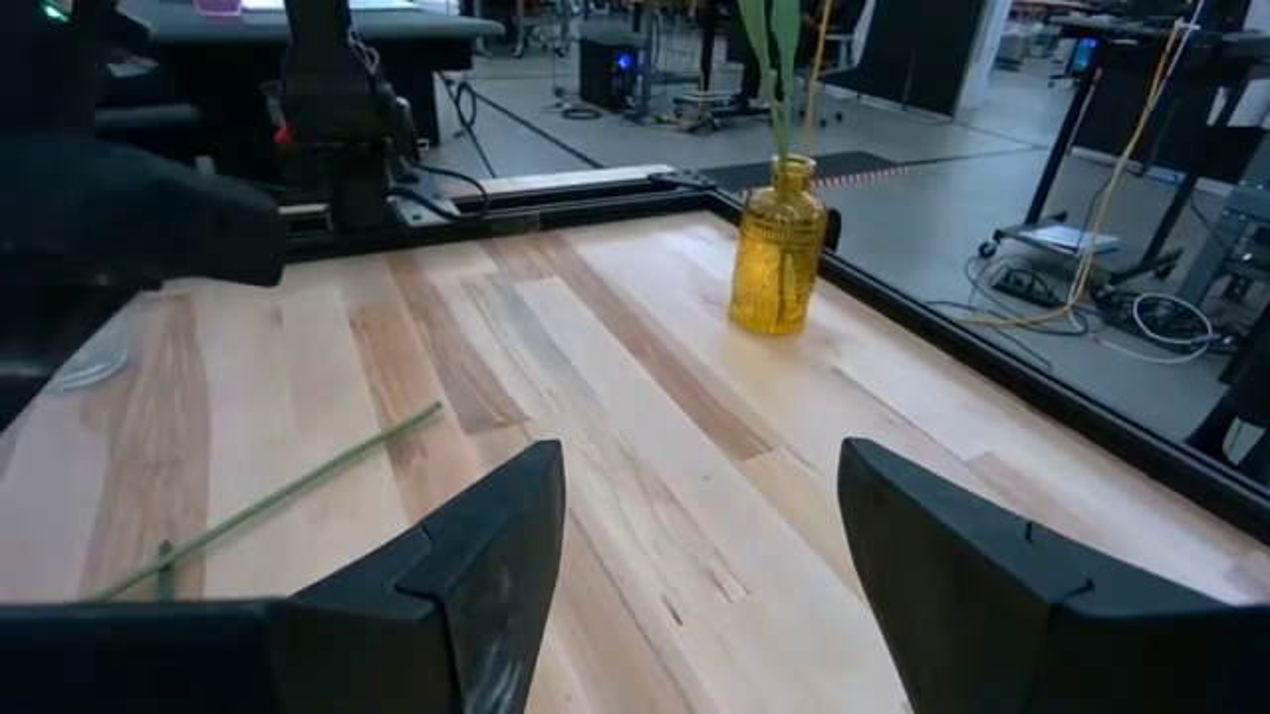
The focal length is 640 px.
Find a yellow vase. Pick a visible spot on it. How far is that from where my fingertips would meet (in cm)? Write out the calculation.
Where the fingertips would meet: at (705, 469), depth ~ 10.9 cm
Yellow vase: at (786, 215), depth ~ 46.7 cm
Forward = object depth - fingertip depth = 46.7 - 10.9 = 35.8 cm
Right of the fingertips ~ 9.4 cm
Down from the fingertips ~ -12.5 cm
Distance = sqrt(forward**2 + right**2 + down**2) = sqrt(35.8**2 + 9.4**2 + (-12.5)**2) = 39.1 cm
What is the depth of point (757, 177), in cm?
370.2
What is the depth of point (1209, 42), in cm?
214.1
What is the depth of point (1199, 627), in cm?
4.4
